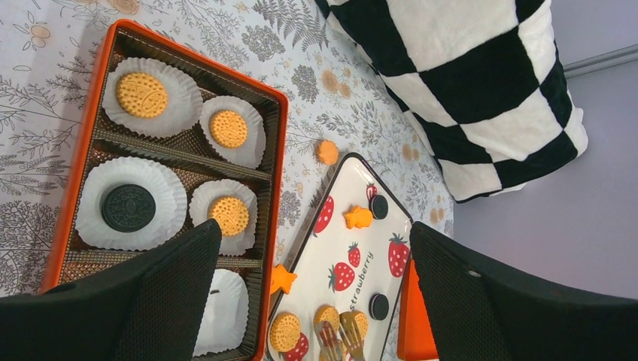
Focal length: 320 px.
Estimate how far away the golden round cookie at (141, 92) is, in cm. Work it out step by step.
Physical size ≈ 4.7 cm
Endpoints: (141, 72), (141, 117)
Size in the image = 117 − 72 = 45 px
Depth = focal length × physical size / size in the image = 320 × 4.7 / 45 = 33.4 cm
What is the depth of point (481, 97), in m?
0.566
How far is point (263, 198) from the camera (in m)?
0.402
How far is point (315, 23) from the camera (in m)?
0.553
